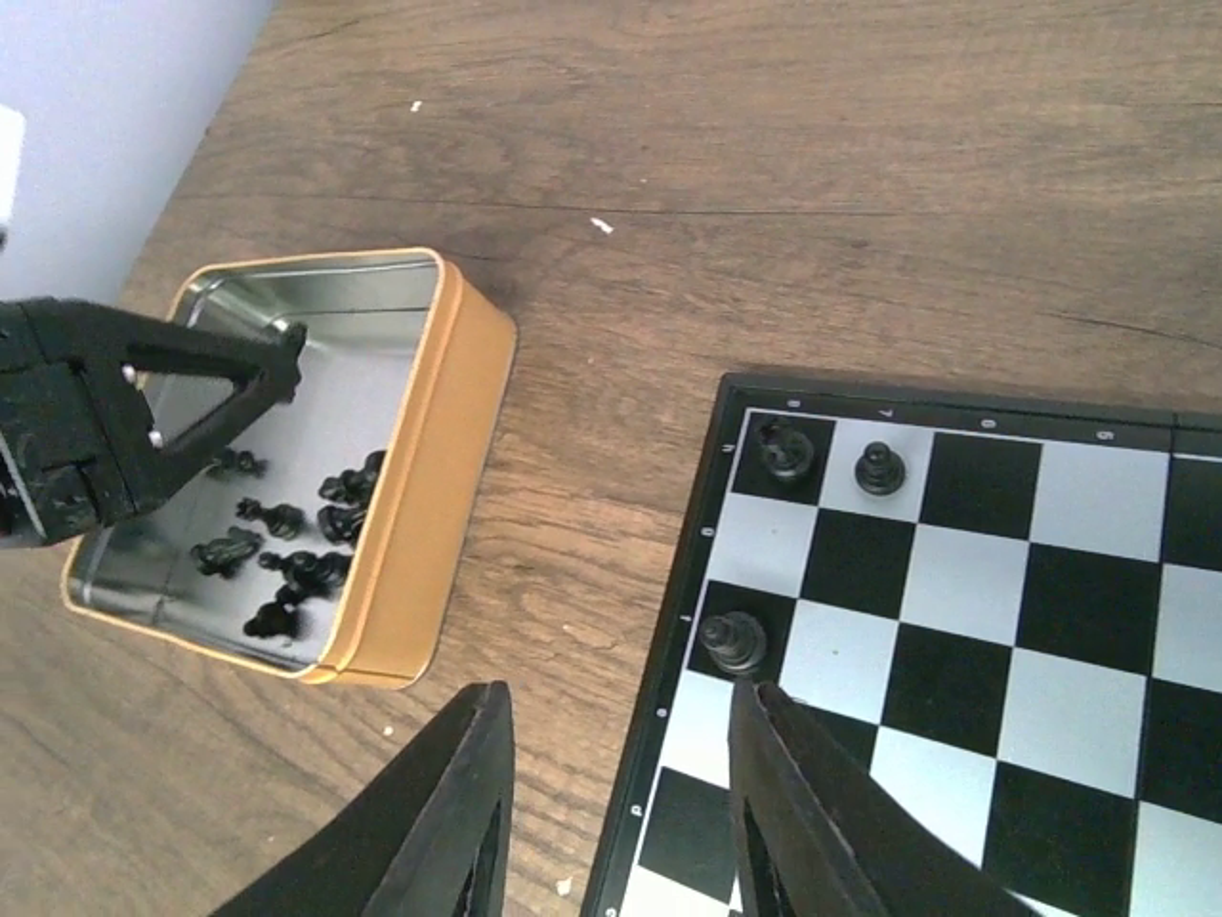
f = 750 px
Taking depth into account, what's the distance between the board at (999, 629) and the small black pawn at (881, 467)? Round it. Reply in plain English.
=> Straight-line distance, the board at (999, 629) to the small black pawn at (881, 467): 0.06 metres.
